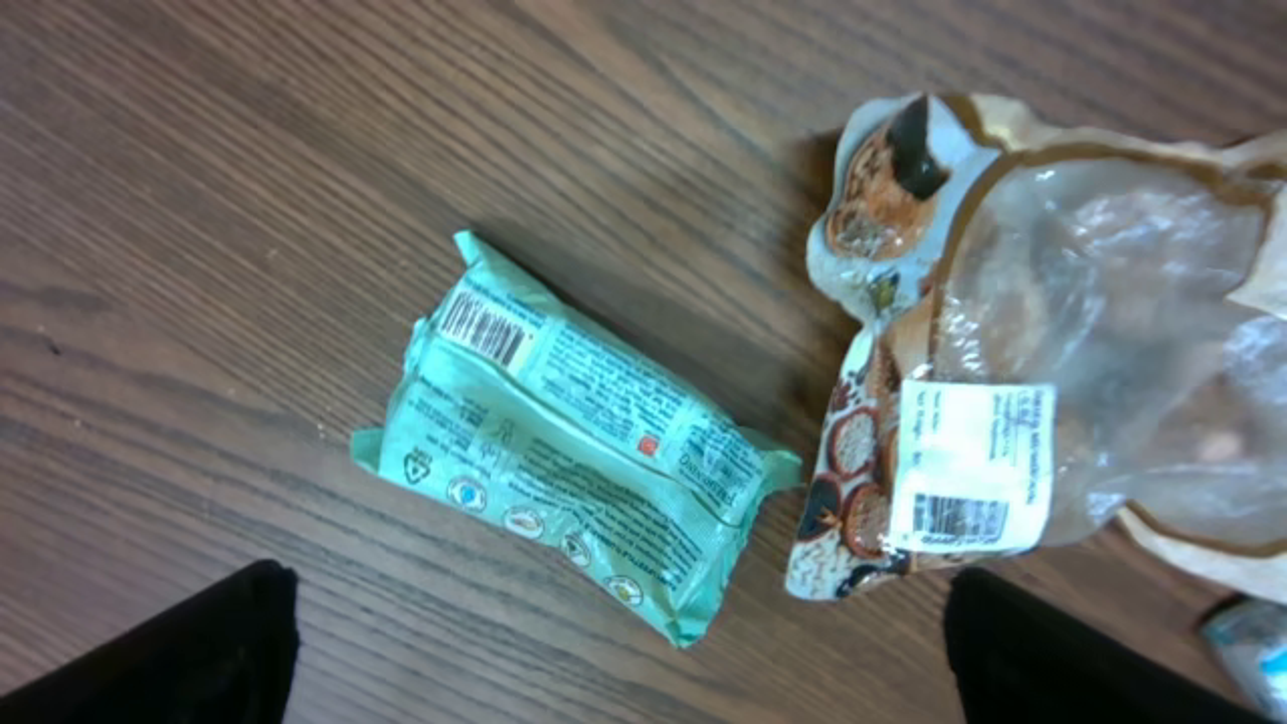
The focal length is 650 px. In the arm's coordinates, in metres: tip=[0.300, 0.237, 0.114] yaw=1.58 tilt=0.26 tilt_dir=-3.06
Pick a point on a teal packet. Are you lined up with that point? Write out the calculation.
Teal packet: at (547, 433)
Where the gripper would land: (645, 419)
Gap right in the picture: about -0.029 m
Gap up in the picture: about -0.005 m
Picture right, in the arm's axes = (cos(yaw), sin(yaw)) = (cos(1.58), sin(1.58)) = (-0.009, 1.000)
Picture up, in the arm's axes = (-sin(yaw), cos(yaw)) = (-1.000, -0.009)
Move = gap right * picture right + gap up * picture up = -0.029 * (-0.009, 1.000) + (-0.005) * (-1.000, -0.009) = (0.005, -0.029) m
New position = tip + move = (0.300, 0.237) + (0.005, -0.029) = (0.305, 0.208) m
Length of the move = sqrt(0.005^2 + (-0.029)^2) = 0.029 m
Lined up (within 0.02 m)? 0.029 >= 0.02, so no
